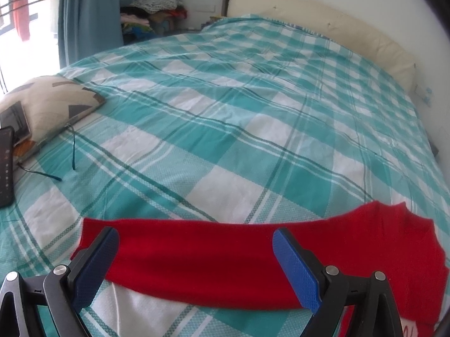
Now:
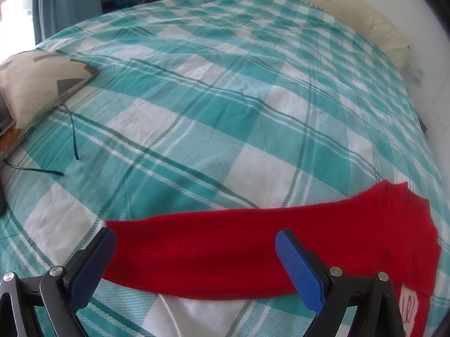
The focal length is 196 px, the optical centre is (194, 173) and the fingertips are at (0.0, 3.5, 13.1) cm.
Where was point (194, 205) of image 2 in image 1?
[157, 214]
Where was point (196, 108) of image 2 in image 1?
[177, 135]
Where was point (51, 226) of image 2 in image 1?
[43, 217]
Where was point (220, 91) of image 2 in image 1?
[204, 120]
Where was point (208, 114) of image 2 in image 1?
[186, 140]
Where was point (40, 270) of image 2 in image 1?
[27, 248]
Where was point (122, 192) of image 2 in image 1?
[102, 198]
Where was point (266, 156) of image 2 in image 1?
[234, 176]
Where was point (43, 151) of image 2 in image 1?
[50, 161]
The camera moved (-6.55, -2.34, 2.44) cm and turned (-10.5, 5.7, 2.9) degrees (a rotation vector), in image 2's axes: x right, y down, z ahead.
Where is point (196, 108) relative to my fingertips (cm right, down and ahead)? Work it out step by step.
Same point in image 1: (177, 135)
Lens distortion: small
Without the rotation = (177, 135) rotated by (10.5, -5.7, -2.9) degrees = (153, 97)
Disparity in x = 153 - 196 = -43 px
Pixels from centre = 153 - 194 = -41 px
Depth = (focal length * move right - pixels from centre * move ahead) / disparity = (196 * (-6.55) - (-41) * 2.44) / (-43) = (-1283.8 - (-100.04)) / (-43) = -1183.76 / (-43) = 27.5 cm
Right of the camera ~ 0.2 cm
Down from the camera ~ -9.5 cm
From the fingertips = (right, down, depth) - fingertips = (0.2, -9.5, 27.5) - (0.0, 3.5, 13.1) = (0.2, -13.0, 14.4) cm
Would closing now pinch that exact spot? no
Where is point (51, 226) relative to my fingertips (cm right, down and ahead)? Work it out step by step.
Same point in image 1: (43, 217)
Lens distortion: too large to triangulate
Estimated depth ~ 16.5 cm
Right of the camera ~ -15.6 cm
Down from the camera ~ 5.7 cm
From the fingertips = (right, down, depth) - fingertips = (-15.6, 5.7, 16.5) - (0.0, 3.5, 13.1) = (-15.6, 2.2, 3.4) cm
Would closing now pinch that exact spot? no
